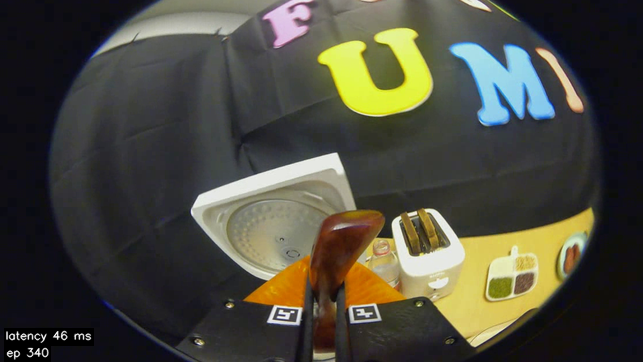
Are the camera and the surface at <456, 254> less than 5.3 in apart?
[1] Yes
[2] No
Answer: 2
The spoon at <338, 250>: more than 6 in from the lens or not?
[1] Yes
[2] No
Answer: 2
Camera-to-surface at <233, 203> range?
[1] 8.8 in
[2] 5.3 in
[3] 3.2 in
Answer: 1
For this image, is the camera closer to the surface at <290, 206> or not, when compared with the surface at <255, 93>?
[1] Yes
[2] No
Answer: 1
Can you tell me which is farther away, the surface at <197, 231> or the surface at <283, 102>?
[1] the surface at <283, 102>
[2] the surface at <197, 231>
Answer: 2
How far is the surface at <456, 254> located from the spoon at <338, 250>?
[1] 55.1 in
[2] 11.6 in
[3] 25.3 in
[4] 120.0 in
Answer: 2
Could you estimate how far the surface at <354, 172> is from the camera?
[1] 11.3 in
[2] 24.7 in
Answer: 2
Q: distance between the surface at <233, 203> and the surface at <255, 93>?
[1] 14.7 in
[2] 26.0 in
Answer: 2
